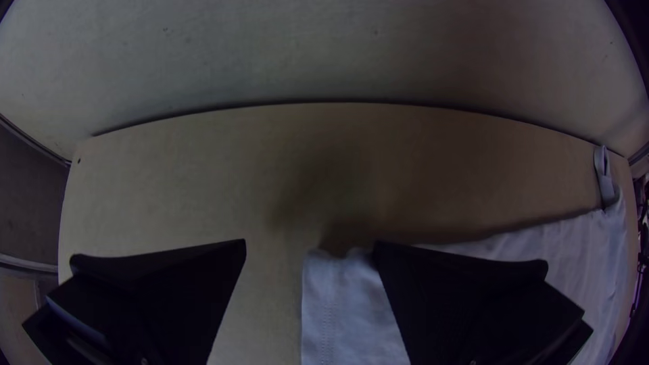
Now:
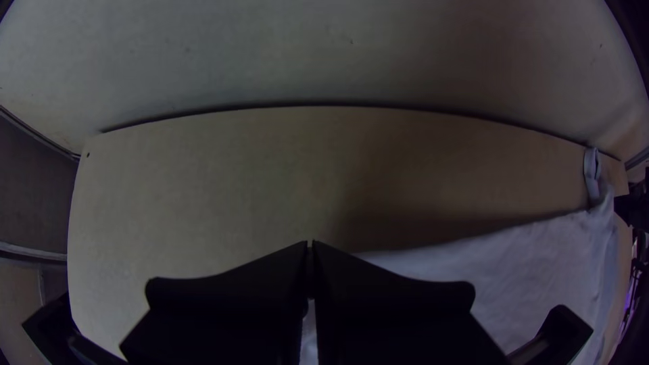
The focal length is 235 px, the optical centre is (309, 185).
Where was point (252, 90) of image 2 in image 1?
[259, 86]
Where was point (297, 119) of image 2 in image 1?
[311, 119]
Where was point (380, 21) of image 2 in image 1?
[406, 8]
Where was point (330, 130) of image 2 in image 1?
[348, 130]
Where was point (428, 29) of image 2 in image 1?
[454, 20]
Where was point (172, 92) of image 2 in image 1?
[169, 90]
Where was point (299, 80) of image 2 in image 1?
[313, 74]
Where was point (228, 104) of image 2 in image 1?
[231, 103]
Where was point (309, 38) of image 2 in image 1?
[327, 25]
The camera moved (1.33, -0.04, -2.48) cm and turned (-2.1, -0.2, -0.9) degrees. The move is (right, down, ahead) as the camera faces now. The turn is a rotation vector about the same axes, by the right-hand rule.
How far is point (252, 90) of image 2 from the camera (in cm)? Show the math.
Match in image 1: (259, 86)
Lens distortion: too large to triangulate
Depth by eye ≈ 20.1 cm
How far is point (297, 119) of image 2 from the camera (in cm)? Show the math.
Match in image 1: (311, 119)
Lens distortion: small
Corrected for the turn = (311, 119) rotated by (2.1, 0.2, 0.9) degrees = (313, 110)
Disparity in x = 313 - 297 = 16 px
Pixels from centre = 313 - 309 = 4 px
Depth = (focal length × move right - pixels from centre × move ahead) / disparity = (235 × 1.33 - 4 × (-2.48)) / 16 = (312.55 - (-9.92)) / 16 = 322.47 / 16 = 20.2 cm
